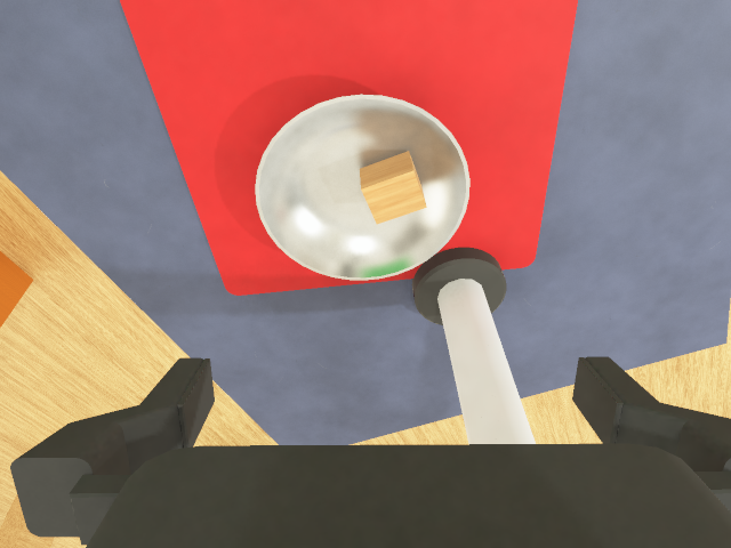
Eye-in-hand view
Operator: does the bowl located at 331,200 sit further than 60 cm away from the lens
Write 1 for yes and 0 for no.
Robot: 0
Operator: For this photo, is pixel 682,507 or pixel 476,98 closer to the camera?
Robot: Pixel 682,507.
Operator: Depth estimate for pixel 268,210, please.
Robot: 40.6 cm.
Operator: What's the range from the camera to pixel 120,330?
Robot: 182.2 cm.
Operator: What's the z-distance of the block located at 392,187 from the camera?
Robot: 38.5 cm.
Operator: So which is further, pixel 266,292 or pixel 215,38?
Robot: Pixel 266,292.
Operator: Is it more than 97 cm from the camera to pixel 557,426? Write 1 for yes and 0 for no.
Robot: 1
